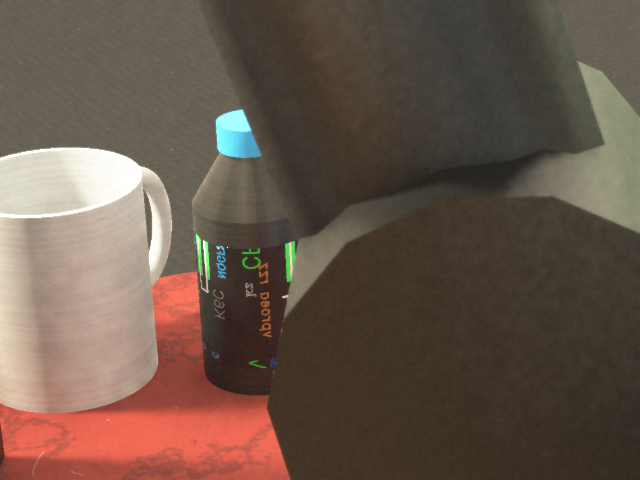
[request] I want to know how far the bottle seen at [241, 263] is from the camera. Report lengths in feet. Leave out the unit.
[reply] 2.5
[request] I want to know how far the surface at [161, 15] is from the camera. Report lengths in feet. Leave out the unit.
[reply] 12.9
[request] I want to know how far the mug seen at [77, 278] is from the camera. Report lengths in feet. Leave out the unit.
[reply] 2.4
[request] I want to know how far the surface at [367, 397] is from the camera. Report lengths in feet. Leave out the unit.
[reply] 1.2
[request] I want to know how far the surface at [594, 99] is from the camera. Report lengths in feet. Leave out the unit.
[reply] 1.4
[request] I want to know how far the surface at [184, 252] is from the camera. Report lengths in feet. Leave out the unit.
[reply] 8.7
